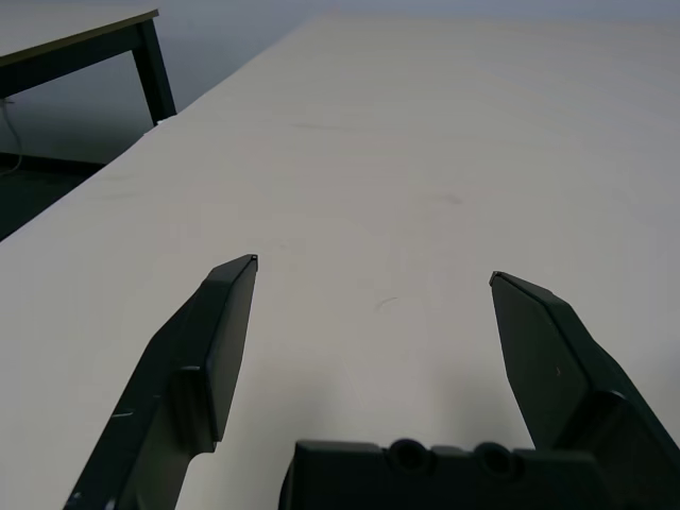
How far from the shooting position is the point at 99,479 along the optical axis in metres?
0.058

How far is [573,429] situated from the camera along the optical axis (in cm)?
8.4
